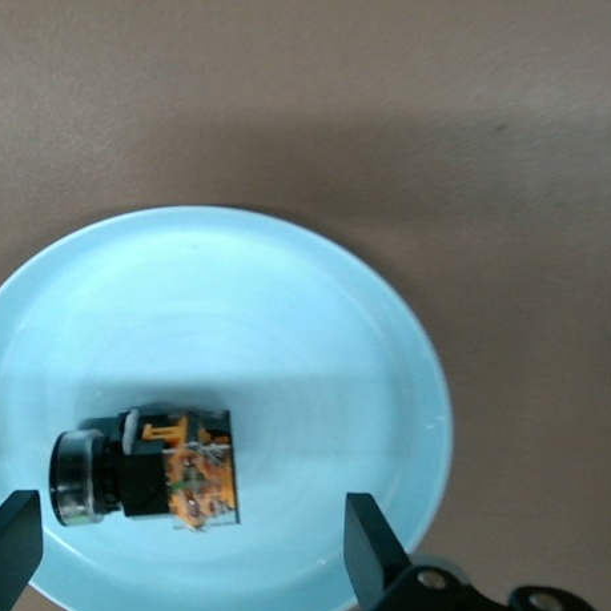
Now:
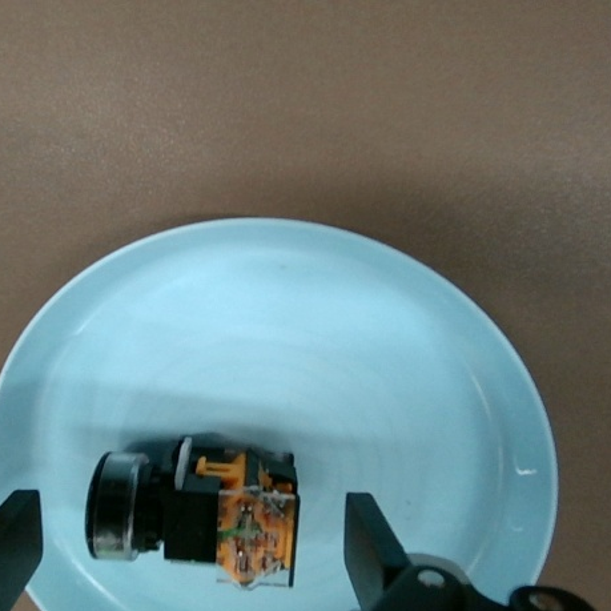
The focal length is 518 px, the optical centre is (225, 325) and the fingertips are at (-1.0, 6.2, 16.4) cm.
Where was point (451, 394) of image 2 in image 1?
[358, 342]
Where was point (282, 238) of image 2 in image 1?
[190, 222]
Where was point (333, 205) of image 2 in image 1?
[233, 184]
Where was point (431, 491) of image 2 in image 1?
[353, 427]
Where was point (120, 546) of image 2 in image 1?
[84, 511]
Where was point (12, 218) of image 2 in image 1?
out of view
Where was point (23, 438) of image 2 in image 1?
out of view
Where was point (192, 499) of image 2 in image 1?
[140, 461]
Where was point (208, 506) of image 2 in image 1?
[156, 465]
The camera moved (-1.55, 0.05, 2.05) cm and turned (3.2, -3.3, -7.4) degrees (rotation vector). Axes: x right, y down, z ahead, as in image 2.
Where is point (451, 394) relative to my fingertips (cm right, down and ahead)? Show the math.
Same point in image 1: (358, 342)
Lens distortion: small
Without the rotation = (358, 342) rotated by (-3.2, 3.3, 7.4) degrees = (386, 391)
Disparity in x = 386 − 451 = -65 px
Pixels from centre = 386 − 225 = 161 px
Depth = (focal length × move right − pixels from centre × move ahead) ÷ disparity = (518 × (-1.55) − 161 × 2.05) ÷ (-65) = (-802.9 − 330.05) ÷ (-65) = -1132.95 ÷ (-65) = 17.4 cm
Right of the camera = (x − centre x) × depth ÷ focal length = (451 − 225) × 17.4 ÷ 518 = 7.6 cm
Down from the camera = (y − centre y) × depth ÷ focal length = (394 − 325) × 17.4 ÷ 518 = 2.3 cm
Offset = (right, down, depth) − fingertips = (7.6, 2.3, 17.4) − (-1.0, 6.2, 16.4) = (8.6, -3.9, 1.0) cm
Between the fingers? no
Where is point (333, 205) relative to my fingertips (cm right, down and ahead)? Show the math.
Same point in image 1: (233, 184)
Lens distortion: small
Without the rotation = (233, 184) rotated by (-3.2, 3.3, 7.4) degrees = (279, 218)
Disparity in x = 279 − 333 = -54 px
Pixels from centre = 279 − 225 = 54 px
Depth = (focal length × move right − pixels from centre × move ahead) ÷ disparity = (518 × (-1.55) − 54 × 2.05) ÷ (-54) = (-802.9 − 110.7) ÷ (-54) = -913.6 ÷ (-54) = 16.9 cm
Right of the camera = (x − centre x) × depth ÷ focal length = (333 − 225) × 16.9 ÷ 518 = 3.5 cm
Down from the camera = (y − centre y) × depth ÷ focal length = (205 − 325) × 16.9 ÷ 518 = -3.9 cm
Offset = (right, down, depth) − fingertips = (3.5, -3.9, 16.9) − (-1.0, 6.2, 16.4) = (4.5, -10.1, 0.5) cm
Between the fingers? no
